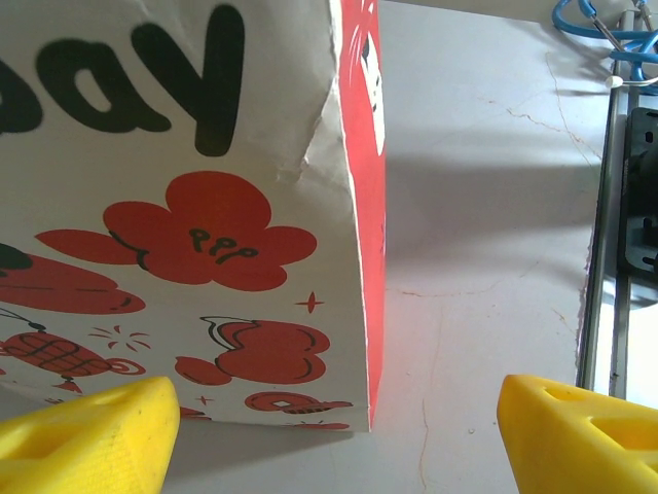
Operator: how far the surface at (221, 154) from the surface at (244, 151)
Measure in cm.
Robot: 0.4 cm
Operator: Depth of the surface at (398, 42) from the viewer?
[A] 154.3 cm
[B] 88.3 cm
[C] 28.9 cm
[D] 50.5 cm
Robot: [D]
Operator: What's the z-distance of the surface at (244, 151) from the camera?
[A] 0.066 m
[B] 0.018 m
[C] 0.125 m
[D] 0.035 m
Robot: [A]
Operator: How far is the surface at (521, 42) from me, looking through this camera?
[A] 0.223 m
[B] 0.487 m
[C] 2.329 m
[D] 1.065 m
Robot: [B]
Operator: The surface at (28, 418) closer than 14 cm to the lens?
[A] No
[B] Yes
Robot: [B]
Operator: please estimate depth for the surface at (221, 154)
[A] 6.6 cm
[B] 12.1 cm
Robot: [A]
